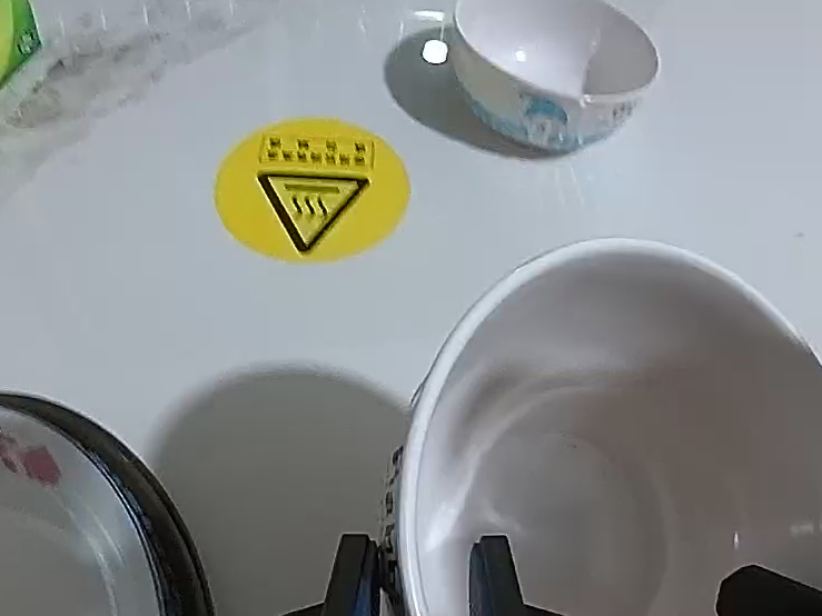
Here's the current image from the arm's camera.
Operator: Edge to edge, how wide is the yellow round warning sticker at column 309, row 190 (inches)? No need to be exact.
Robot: 4 in
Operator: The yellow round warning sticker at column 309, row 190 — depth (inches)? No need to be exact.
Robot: 13 in
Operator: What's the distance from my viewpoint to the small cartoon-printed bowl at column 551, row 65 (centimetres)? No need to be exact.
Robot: 39 cm
